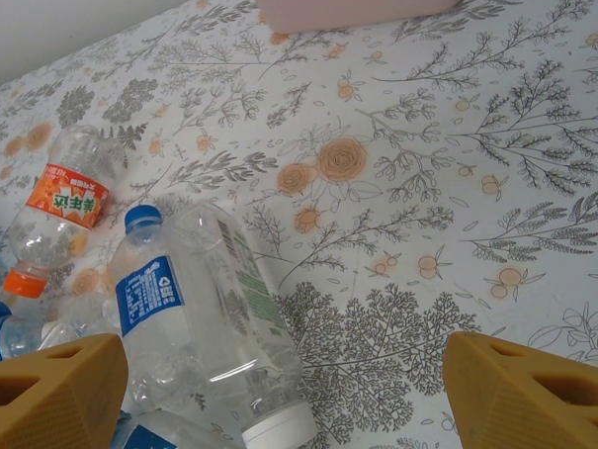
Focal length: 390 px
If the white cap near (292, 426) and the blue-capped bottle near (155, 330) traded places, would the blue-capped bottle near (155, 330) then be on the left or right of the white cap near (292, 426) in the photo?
right

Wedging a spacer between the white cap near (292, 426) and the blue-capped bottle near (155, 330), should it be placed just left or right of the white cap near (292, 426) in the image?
left

